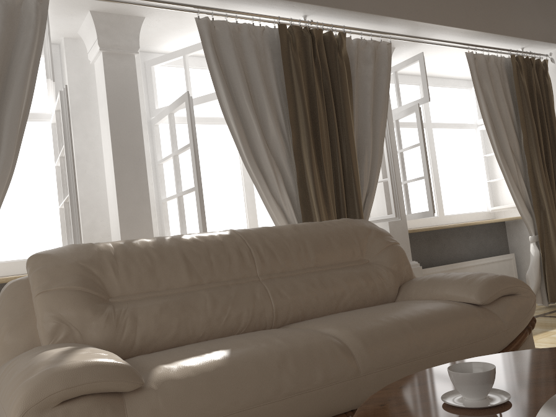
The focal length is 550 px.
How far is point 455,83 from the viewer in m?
5.71

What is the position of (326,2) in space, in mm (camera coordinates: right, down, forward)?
(315, -1346, 3587)

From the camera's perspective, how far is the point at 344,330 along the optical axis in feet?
6.48

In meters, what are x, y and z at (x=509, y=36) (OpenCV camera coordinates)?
(1.94, -1.44, 4.59)

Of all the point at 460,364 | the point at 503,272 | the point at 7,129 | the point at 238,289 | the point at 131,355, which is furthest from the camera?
the point at 503,272

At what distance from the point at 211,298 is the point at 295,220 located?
4.36 ft

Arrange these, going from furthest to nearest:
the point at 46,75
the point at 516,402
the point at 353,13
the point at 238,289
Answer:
the point at 353,13 → the point at 46,75 → the point at 238,289 → the point at 516,402

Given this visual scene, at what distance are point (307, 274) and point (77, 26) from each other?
2.20 metres

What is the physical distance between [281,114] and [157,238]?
1.45 m

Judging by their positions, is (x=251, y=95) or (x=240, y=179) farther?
(x=240, y=179)

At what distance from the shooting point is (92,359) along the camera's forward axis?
4.92ft

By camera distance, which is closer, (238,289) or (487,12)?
(238,289)

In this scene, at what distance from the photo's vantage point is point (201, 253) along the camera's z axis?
2.33m

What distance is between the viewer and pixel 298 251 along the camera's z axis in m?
2.55

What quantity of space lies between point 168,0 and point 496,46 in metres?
3.01

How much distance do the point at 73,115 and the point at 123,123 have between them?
1.45 feet

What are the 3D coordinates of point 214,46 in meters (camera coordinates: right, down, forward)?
(-0.38, -0.99, 3.34)

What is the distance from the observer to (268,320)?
2.31 metres

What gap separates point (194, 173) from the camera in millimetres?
3327

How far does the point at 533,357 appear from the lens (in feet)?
5.09

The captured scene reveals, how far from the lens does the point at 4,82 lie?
2725 millimetres

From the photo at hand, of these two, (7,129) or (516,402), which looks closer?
(516,402)

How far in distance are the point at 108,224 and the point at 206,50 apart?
1279mm
